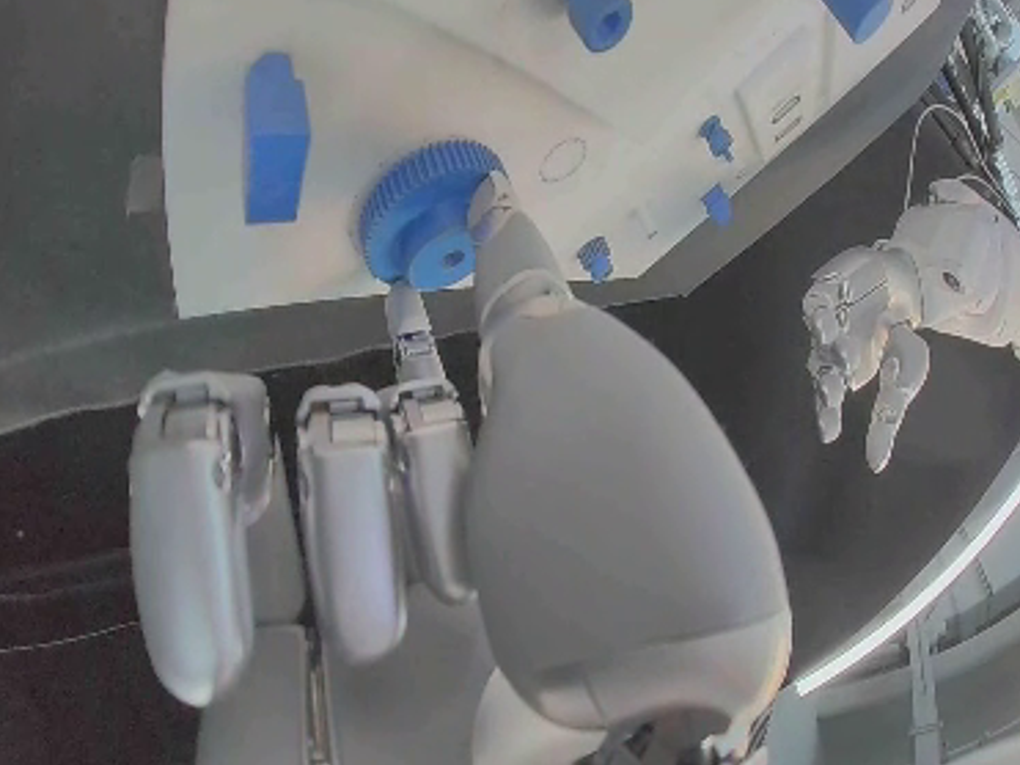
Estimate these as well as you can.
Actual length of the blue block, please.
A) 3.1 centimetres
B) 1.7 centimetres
A)
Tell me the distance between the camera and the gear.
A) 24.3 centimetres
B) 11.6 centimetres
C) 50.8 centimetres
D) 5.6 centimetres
B)
